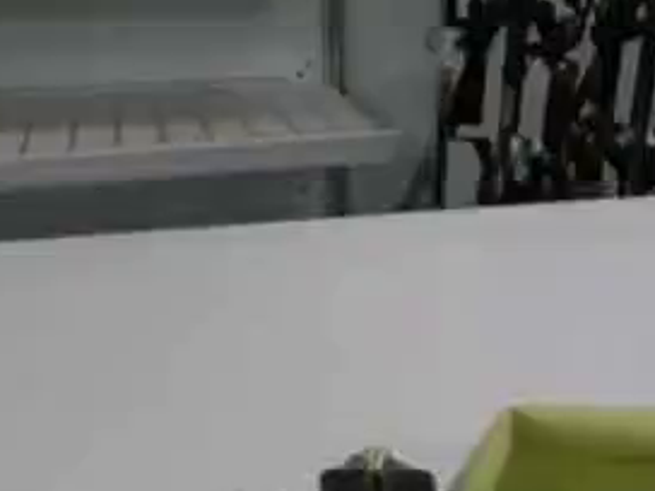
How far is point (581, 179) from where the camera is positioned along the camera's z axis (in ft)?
4.46

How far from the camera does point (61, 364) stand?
1.276 ft

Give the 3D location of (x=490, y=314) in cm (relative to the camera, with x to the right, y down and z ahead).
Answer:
(9.1, 3.9, 44.4)

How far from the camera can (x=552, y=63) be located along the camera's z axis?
1.13 meters

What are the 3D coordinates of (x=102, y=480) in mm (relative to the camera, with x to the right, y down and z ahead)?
(-89, 93, 309)

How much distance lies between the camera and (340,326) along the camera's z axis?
16.83 inches

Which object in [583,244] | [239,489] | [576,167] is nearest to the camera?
[239,489]

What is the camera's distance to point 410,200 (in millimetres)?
1057

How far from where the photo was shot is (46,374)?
382 millimetres

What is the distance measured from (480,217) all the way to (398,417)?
269 millimetres

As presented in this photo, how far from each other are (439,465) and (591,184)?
3.690 ft

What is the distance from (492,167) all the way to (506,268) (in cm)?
74.8

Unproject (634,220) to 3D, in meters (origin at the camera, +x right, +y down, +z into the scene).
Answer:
(0.226, -0.018, 0.587)

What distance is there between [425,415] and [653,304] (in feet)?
0.60

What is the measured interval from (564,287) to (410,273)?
0.09 meters

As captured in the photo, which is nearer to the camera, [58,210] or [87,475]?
[87,475]

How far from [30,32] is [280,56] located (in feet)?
1.31

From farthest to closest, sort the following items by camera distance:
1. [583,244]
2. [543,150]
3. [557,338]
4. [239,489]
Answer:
[543,150] → [583,244] → [557,338] → [239,489]

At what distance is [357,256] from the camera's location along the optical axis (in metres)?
0.52

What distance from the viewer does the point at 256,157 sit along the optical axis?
1.02 m

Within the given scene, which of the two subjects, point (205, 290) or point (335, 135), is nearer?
point (205, 290)

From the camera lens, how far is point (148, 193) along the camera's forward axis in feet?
4.40

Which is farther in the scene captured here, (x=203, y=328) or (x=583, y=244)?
(x=583, y=244)
